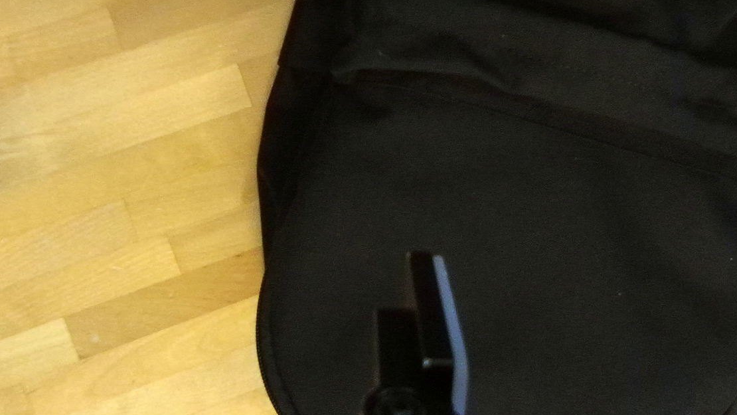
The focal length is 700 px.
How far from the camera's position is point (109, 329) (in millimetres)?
418

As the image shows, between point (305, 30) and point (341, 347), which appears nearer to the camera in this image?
point (341, 347)

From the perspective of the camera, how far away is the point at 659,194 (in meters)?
0.434

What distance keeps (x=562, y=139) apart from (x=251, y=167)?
0.627 ft

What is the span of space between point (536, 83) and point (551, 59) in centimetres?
1.8

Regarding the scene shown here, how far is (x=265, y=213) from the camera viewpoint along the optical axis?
43.0 cm

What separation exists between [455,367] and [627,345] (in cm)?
33.9

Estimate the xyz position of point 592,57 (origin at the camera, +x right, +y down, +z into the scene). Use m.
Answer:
(0.136, -0.091, 0.431)

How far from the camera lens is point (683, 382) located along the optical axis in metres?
0.420

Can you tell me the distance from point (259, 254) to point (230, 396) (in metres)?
0.091

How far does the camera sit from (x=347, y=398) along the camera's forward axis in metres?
0.381

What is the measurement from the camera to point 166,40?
429 millimetres

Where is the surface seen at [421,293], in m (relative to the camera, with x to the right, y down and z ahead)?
(0.010, 0.016, 0.127)

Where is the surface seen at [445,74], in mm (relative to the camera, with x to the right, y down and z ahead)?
(45, -79, 416)

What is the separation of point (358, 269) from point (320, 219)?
0.116 feet

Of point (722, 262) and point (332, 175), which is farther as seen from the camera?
point (722, 262)

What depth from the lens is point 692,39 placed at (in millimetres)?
442

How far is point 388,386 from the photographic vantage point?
0.363 ft

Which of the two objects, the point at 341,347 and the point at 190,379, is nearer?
the point at 341,347

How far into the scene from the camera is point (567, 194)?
423 millimetres

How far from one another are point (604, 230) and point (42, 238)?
0.338m
